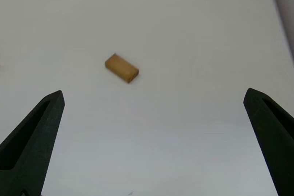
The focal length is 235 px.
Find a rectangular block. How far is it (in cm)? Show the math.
Location: (122, 68)
Opposite edges: (108, 58), (135, 77)
Apparent size = √((135 − 108)² + (77 − 58)²) = 33 px
True size ≈ 6.2 cm
Depth = focal length × true size ÷ apparent size = 235 × 6.2 ÷ 33 = 44.2 cm
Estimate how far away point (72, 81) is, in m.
0.43
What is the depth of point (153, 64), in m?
0.45
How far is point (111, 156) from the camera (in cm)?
36.1
